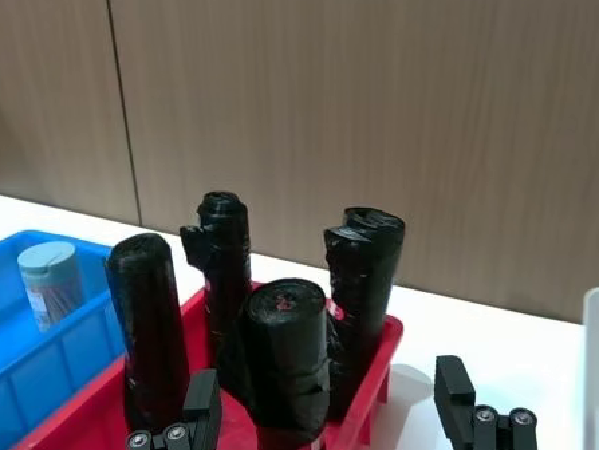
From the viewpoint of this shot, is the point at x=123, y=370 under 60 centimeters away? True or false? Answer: True.
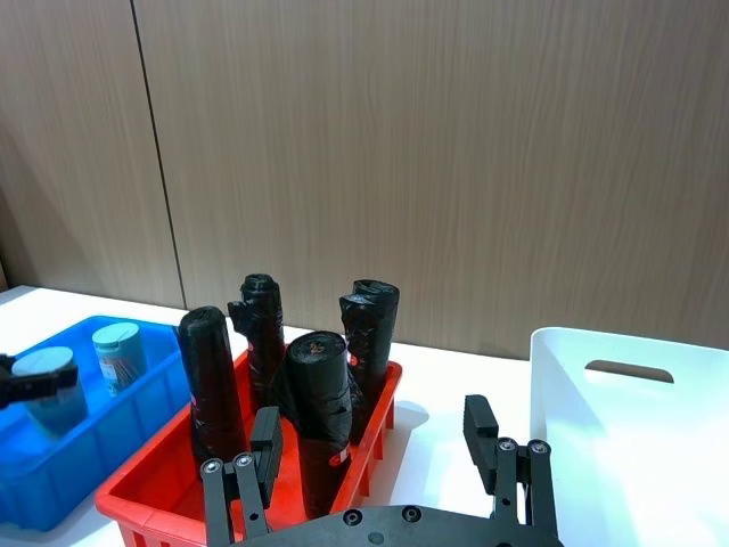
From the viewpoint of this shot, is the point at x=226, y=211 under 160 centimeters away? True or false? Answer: True.
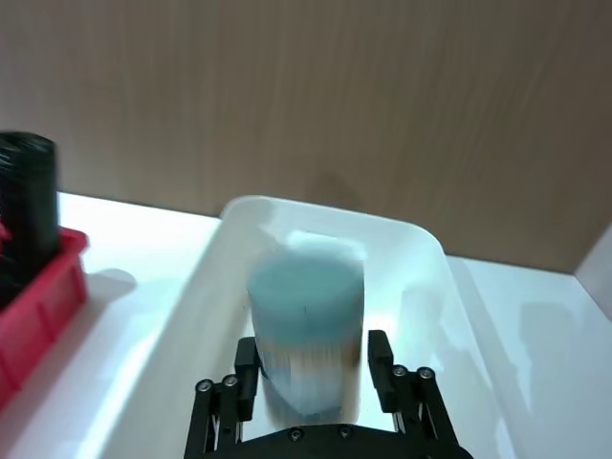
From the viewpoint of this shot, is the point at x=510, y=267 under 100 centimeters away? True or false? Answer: True.
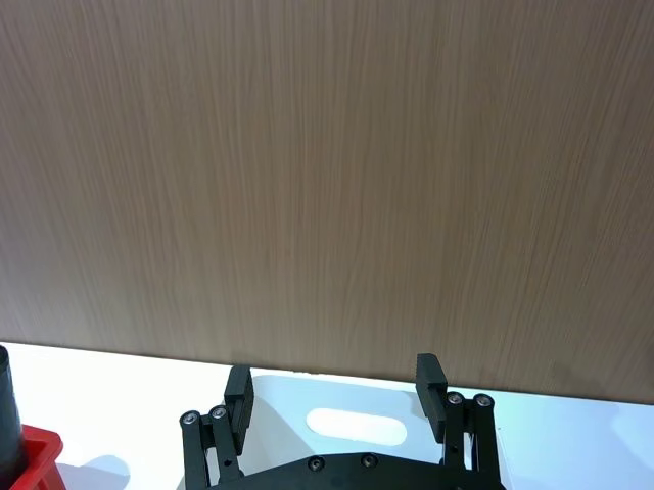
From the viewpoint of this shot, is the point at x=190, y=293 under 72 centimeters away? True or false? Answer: True.
